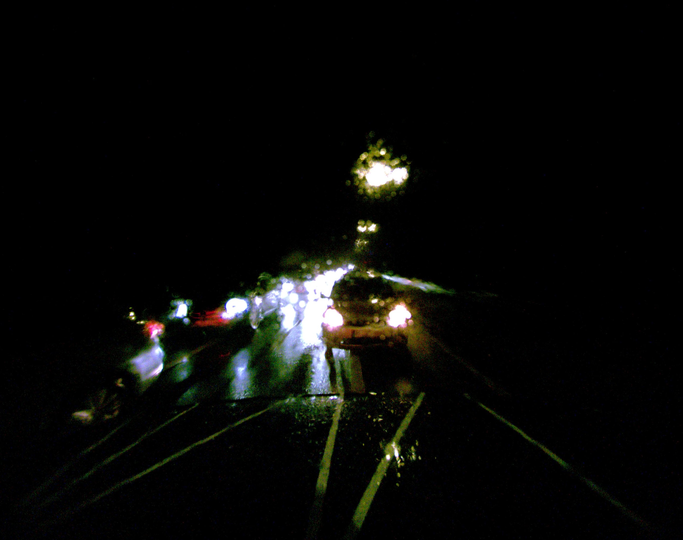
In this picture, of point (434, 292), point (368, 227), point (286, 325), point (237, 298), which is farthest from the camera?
point (368, 227)

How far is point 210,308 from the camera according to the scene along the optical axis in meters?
5.65

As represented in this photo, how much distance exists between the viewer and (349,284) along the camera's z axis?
5.67 meters

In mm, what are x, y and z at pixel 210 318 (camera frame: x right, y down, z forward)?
(-3138, 1075, 5675)

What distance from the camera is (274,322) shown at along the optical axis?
8.03m

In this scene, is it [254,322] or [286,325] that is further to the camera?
[286,325]

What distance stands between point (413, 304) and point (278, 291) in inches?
223

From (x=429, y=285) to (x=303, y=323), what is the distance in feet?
19.2

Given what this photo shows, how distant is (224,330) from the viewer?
5.64 metres

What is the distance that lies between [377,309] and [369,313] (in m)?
0.27

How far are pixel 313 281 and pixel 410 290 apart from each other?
5.67m

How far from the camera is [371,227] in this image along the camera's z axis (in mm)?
51734

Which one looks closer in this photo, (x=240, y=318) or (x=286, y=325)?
(x=240, y=318)

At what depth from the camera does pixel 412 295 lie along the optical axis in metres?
12.4

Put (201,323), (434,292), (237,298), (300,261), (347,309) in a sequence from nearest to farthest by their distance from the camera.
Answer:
(347,309)
(201,323)
(237,298)
(300,261)
(434,292)

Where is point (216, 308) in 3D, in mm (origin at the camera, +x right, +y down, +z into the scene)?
(-3043, 856, 5804)

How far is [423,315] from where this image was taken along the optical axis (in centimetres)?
803

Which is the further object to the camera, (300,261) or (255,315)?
(300,261)

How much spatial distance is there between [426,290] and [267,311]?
6725 mm

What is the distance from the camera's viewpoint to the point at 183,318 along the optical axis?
5662 mm

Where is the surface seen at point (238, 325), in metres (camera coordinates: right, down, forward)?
(-2.56, 1.29, 5.90)

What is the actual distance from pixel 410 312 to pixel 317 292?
6599mm

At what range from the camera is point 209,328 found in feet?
18.3
